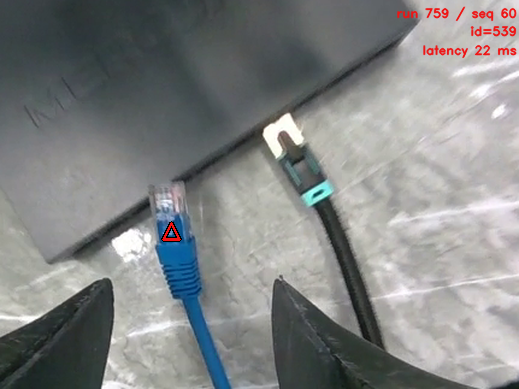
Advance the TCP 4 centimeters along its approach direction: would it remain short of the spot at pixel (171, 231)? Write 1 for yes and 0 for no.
0
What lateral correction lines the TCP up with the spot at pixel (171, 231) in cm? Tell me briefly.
Looks like 0.7 centimeters left.
